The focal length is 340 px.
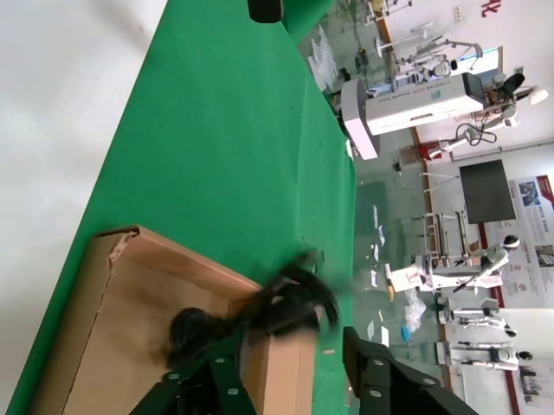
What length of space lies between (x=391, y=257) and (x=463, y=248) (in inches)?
94.24

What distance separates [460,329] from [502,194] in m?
2.666

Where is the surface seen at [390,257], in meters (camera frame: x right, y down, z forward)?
(1.392, 0.591, 4.213)

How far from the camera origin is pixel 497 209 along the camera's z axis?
6.348 m

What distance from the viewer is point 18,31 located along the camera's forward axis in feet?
0.713

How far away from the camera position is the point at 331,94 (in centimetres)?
303.3

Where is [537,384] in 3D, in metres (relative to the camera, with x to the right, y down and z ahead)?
(4.071, 2.747, 5.273)

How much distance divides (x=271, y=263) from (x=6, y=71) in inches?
13.18

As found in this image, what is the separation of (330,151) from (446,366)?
21.341 ft

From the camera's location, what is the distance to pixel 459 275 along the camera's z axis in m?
5.008

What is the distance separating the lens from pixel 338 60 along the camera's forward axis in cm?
342.1

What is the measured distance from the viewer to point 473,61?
5246mm

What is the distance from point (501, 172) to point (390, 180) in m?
3.267

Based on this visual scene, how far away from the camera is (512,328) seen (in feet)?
18.699

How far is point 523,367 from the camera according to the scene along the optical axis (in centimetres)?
544.9

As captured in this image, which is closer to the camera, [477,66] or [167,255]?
[167,255]

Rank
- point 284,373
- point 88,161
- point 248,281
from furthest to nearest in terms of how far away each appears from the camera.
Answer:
point 284,373
point 248,281
point 88,161

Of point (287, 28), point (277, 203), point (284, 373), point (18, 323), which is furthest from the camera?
point (287, 28)

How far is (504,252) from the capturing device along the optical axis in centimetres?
469.8

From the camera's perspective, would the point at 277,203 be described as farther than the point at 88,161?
Yes

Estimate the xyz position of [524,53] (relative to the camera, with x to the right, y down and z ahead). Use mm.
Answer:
(3697, -2365, 5054)

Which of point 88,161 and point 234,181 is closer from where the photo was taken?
point 88,161

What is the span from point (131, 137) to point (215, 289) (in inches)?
6.42
